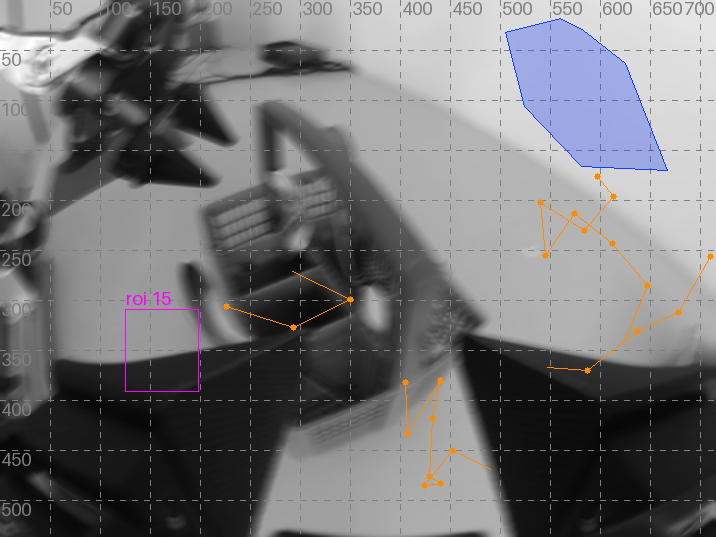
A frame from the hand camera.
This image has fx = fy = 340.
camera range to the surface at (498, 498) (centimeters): 23.3
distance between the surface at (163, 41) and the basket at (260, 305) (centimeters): 87.2
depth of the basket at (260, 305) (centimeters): 25.8
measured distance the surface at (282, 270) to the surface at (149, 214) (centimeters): 31.4
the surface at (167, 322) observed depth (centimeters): 34.0
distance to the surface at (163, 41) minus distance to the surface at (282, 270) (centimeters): 34.7
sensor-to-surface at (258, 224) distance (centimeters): 33.2
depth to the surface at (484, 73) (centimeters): 62.1
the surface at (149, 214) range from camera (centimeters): 45.7
